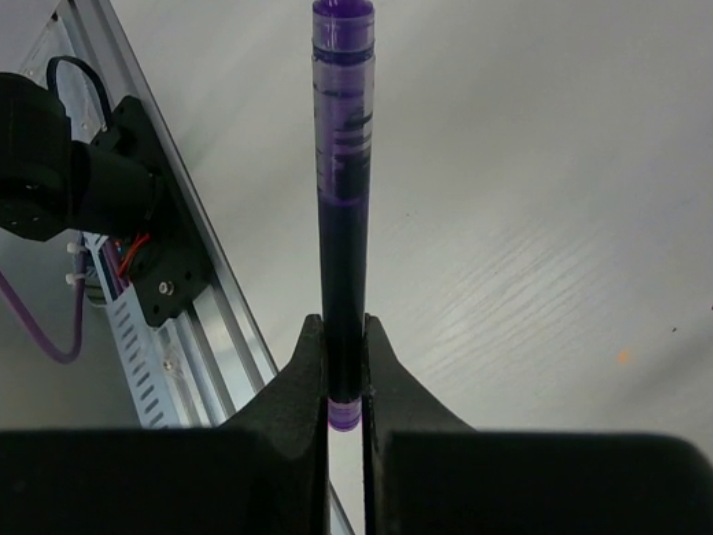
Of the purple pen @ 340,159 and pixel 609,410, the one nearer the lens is the purple pen @ 340,159.
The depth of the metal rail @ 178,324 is 38.3 cm.
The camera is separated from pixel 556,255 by 24.7 cm.
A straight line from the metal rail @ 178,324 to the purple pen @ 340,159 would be 32.4 cm long.
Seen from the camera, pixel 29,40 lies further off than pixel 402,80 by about 27.5 cm.
